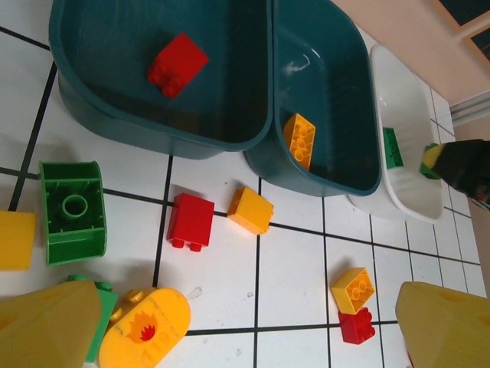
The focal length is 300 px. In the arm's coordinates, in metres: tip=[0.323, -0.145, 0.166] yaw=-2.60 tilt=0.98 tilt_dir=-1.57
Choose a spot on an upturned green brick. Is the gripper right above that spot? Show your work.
Upturned green brick: pixel (73, 211)
Spot straight below the gripper: (111, 291)
Error right in the picture ~ -0.036 m
Error up in the picture ~ 0.046 m
Picture right, in the arm's axes = (cos(yaw), sin(yaw)) = (cos(-2.60), sin(-2.60)) = (-0.857, -0.516)
Picture up, in the arm's axes = (-sin(yaw), cos(yaw)) = (0.516, -0.857)
Move = error right * picture right + error up * picture up = -0.036 * (-0.857, -0.516) + 0.046 * (0.516, -0.857) = (0.055, -0.021) m
New position = tip + move = (0.323, -0.145) + (0.055, -0.021) = (0.378, -0.166) m
Distance to move = sqrt(0.055**2 + (-0.021)**2) = 0.059 m
Lined up (within 0.02 m)? 0.059 >= 0.02, so no
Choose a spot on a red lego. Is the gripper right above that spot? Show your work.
Red lego: pixel (177, 63)
Spot straight below the gripper: (111, 291)
Error right in the picture ~ 0.018 m
Error up in the picture ~ 0.181 m
Picture right, in the arm's axes = (cos(yaw), sin(yaw)) = (cos(-2.60), sin(-2.60)) = (-0.857, -0.516)
Picture up, in the arm's axes = (-sin(yaw), cos(yaw)) = (0.516, -0.857)
Move = error right * picture right + error up * picture up = 0.018 * (-0.857, -0.516) + 0.181 * (0.516, -0.857) = (0.078, -0.164) m
New position = tip + move = (0.323, -0.145) + (0.078, -0.164) = (0.401, -0.309) m
Distance to move = sqrt(0.078**2 + (-0.164)**2) = 0.182 m
Lined up (within 0.02 m)? 0.182 >= 0.02, so no
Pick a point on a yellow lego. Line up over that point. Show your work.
Yellow lego: pixel (298, 139)
Spot straight below the gripper: (111, 291)
Error right in the picture ~ 0.173 m
Error up in the picture ~ 0.162 m
Picture right, in the arm's axes = (cos(yaw), sin(yaw)) = (cos(-2.60), sin(-2.60)) = (-0.857, -0.516)
Picture up, in the arm's axes = (-sin(yaw), cos(yaw)) = (0.516, -0.857)
Move = error right * picture right + error up * picture up = 0.173 * (-0.857, -0.516) + 0.162 * (0.516, -0.857) = (-0.065, -0.228) m
New position = tip + move = (0.323, -0.145) + (-0.065, -0.228) = (0.258, -0.373) m
Distance to move = sqrt((-0.065)**2 + (-0.228)**2) = 0.237 m
Lined up already (within 0.02 m)? 0.237 >= 0.02, so no
